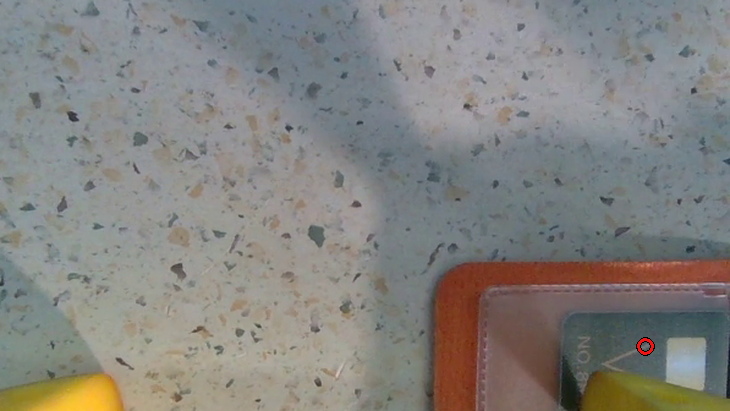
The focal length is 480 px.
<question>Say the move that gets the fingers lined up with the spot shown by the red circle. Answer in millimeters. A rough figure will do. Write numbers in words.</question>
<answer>Right: sixty-five millimetres, up: two millimetres.</answer>
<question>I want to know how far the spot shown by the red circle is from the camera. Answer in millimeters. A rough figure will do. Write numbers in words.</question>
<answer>One hundred three millimetres.</answer>
